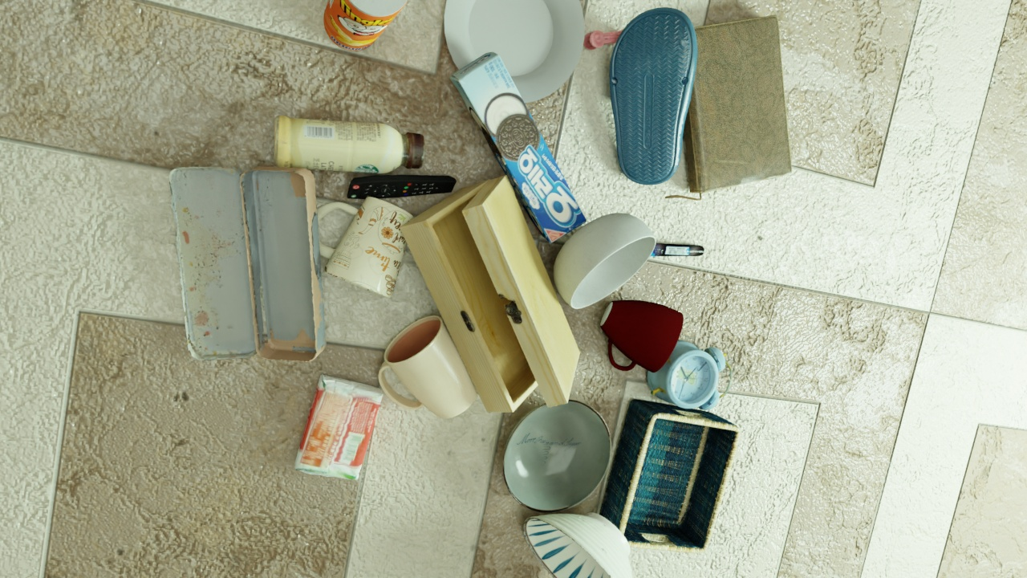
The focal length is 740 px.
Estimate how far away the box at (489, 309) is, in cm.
85.4
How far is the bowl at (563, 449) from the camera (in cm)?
95.8
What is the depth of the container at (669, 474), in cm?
101.1
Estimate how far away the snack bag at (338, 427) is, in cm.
87.8
